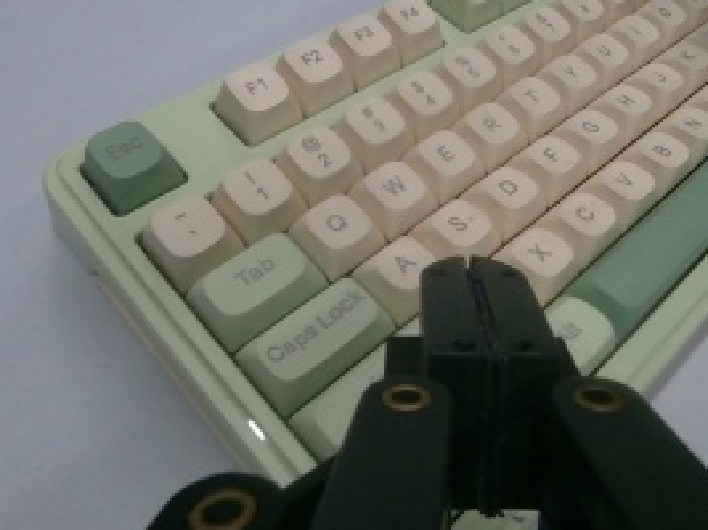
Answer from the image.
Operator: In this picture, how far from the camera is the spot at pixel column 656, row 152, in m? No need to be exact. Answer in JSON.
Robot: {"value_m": 0.16}
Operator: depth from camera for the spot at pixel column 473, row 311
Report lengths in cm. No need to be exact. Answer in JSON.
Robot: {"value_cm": 8}
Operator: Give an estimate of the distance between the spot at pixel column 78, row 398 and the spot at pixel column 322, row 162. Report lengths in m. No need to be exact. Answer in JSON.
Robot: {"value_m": 0.08}
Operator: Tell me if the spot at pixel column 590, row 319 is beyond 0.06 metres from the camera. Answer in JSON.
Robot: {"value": true}
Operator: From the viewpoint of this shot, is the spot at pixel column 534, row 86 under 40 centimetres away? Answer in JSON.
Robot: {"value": true}
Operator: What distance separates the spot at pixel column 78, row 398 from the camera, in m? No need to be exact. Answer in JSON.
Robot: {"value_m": 0.15}
